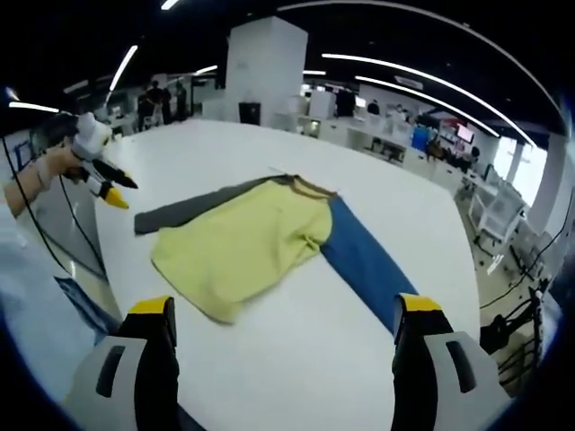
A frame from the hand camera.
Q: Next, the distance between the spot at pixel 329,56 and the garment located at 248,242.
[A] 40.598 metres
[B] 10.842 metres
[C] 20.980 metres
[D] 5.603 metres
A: D
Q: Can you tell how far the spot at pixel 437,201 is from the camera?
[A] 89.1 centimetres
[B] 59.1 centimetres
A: B
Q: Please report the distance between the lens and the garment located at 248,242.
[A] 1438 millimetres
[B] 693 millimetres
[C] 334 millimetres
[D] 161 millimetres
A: C
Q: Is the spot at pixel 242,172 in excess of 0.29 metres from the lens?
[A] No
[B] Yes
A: B
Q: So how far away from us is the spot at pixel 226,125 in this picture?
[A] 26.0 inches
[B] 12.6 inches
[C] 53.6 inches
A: C
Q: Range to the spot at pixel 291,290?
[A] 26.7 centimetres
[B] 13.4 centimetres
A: A
